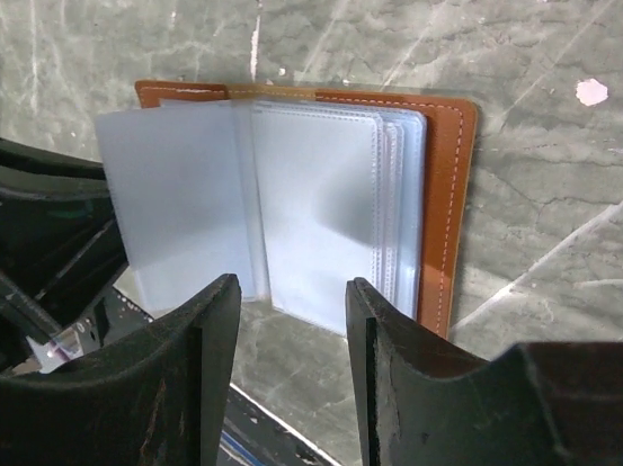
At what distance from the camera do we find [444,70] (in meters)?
0.136

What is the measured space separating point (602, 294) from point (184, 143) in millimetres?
153

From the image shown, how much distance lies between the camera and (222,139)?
0.177 m

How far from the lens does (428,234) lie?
156 mm

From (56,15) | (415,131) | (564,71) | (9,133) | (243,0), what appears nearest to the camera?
(564,71)

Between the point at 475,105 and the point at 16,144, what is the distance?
16.8 centimetres

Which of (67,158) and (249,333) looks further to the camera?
(249,333)

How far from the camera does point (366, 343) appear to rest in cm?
11.5

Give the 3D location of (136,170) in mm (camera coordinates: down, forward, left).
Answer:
(-24, 167, 66)

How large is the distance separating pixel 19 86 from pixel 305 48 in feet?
0.810

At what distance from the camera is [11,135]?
0.342 meters

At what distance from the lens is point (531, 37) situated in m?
0.120

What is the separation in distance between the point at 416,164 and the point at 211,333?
83 mm

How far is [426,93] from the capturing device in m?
0.142

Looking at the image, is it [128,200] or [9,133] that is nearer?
[128,200]

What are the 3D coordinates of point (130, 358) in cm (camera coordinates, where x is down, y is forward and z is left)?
(2.3, 8.0, 3.3)

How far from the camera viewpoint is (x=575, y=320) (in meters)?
0.143

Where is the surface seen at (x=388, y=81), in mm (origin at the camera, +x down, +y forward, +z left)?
(-51, 148, -26)

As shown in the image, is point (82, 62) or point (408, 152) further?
point (82, 62)

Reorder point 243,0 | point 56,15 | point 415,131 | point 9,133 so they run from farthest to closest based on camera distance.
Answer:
point 9,133 > point 56,15 > point 243,0 > point 415,131

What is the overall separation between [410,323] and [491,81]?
0.257 ft

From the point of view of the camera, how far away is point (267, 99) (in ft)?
0.574

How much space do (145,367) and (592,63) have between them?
12.7 cm
